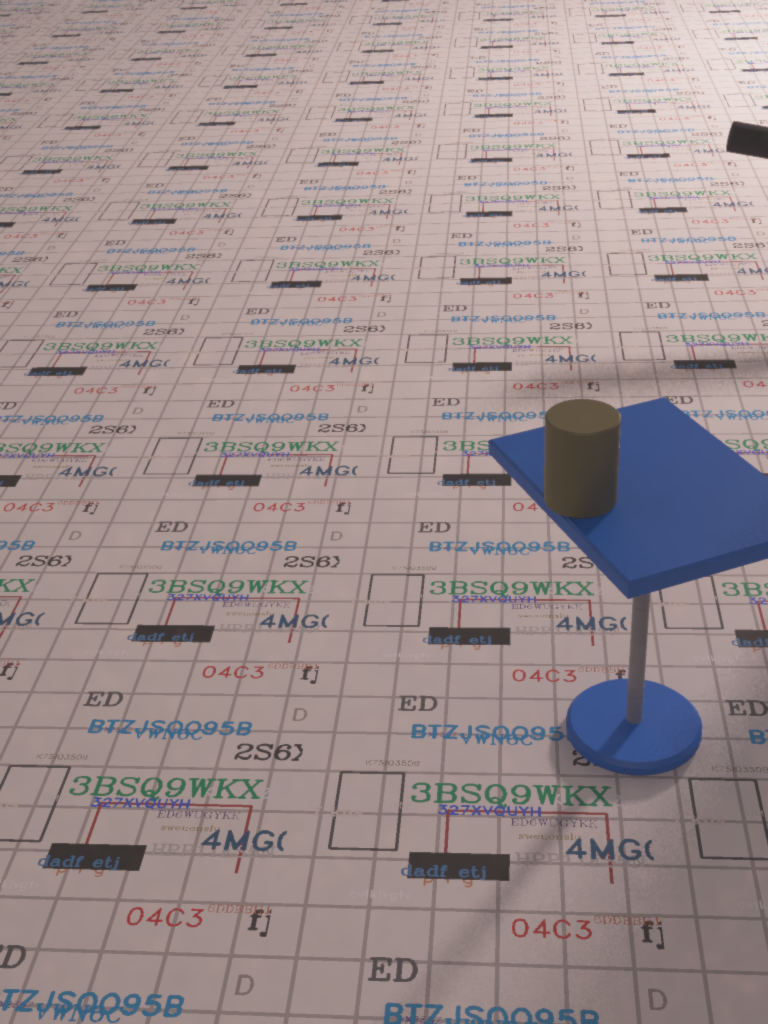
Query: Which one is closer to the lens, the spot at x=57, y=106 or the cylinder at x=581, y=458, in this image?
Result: the cylinder at x=581, y=458
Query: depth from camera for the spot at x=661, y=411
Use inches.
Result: 22.6 inches
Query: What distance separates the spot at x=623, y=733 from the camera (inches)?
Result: 23.1 inches
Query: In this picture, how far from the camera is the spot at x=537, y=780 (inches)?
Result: 22.6 inches
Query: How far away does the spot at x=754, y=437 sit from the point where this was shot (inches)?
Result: 32.1 inches
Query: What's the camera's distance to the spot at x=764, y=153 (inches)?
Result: 37.1 inches
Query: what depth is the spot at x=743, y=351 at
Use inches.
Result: 36.0 inches
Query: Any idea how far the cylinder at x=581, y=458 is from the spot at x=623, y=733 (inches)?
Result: 6.1 inches
